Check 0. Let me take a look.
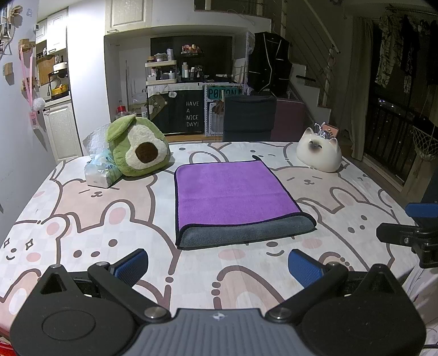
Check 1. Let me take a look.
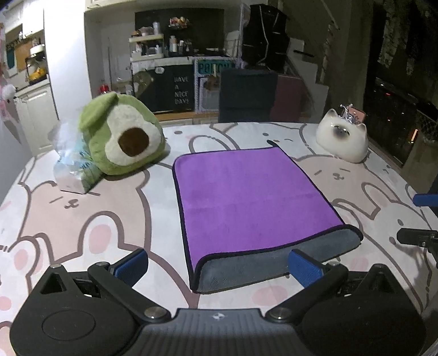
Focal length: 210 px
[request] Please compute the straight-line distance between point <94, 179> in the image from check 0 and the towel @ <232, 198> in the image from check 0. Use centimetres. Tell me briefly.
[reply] Looks like 39.1 cm.
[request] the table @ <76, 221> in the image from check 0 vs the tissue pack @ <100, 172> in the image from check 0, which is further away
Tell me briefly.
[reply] The tissue pack is more distant.
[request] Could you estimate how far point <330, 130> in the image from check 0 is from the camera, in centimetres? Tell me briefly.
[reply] I'd say 67.9 cm.
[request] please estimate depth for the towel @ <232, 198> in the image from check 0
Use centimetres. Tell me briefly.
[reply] Approximately 51.5 cm.
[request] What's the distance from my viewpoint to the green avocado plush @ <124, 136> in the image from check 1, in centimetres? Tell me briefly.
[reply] Depth: 40.4 cm.
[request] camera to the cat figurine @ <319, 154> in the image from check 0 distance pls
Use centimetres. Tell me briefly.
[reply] The camera is 65.5 cm from the cat figurine @ <319, 154> in the image from check 0.
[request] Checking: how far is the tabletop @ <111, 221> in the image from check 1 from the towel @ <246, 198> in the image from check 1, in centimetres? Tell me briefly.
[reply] Roughly 24.8 cm.
